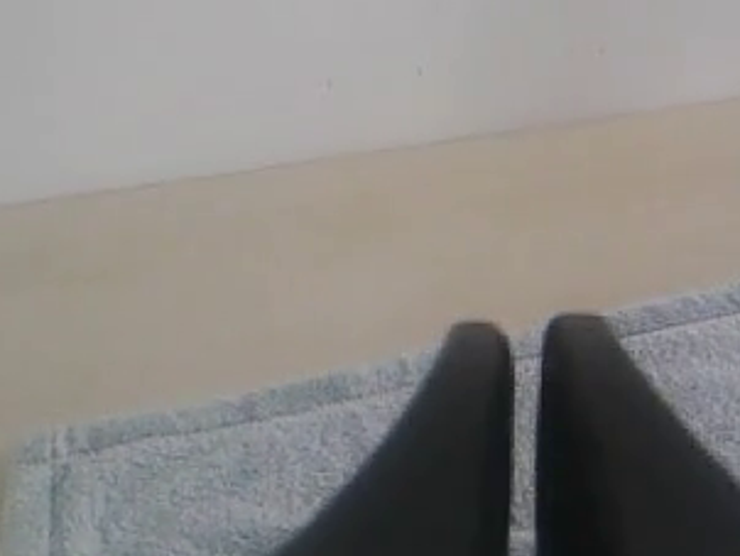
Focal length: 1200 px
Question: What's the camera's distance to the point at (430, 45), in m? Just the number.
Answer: 0.679

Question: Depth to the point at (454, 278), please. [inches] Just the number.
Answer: 22.5

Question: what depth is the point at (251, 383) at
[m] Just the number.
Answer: 0.518

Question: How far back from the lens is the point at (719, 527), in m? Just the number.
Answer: 0.077

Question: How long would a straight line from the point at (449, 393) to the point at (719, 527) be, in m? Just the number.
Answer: 0.028

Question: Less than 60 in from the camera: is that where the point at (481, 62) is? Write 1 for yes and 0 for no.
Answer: 1

